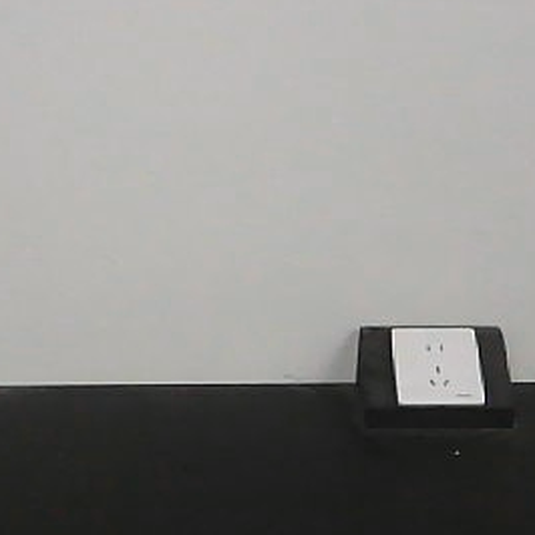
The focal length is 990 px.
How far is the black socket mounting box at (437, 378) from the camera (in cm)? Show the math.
True size ≈ 11.0 cm
Edge pixels: (437, 326), (437, 431)
Size in the image = 431 − 326 = 105 px
Depth = focal length × true size ÷ size in the image = 990 × 11.0 ÷ 105 = 103.7 cm
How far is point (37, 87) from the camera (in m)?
0.92
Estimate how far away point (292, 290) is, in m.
1.01
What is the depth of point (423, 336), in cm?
100.1
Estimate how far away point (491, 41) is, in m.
0.91
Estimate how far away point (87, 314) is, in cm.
101.1
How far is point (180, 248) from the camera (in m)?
0.99
